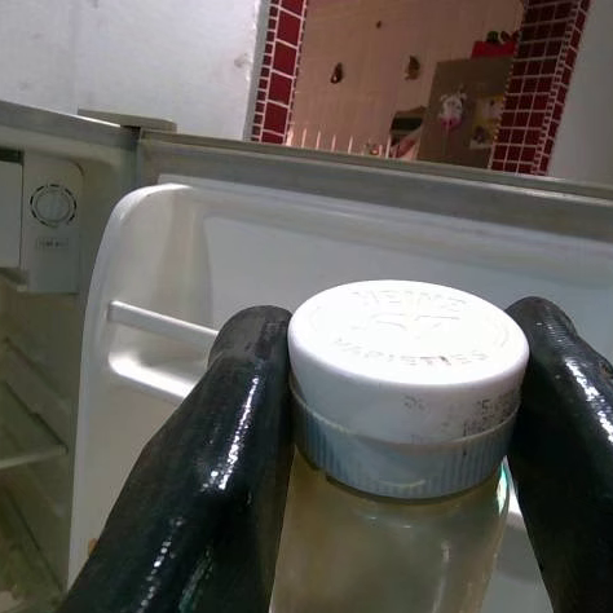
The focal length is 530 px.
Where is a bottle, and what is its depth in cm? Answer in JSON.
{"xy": [408, 369], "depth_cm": 7.0}
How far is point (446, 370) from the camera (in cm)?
7.0
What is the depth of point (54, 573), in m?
0.554
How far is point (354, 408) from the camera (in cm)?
7.0
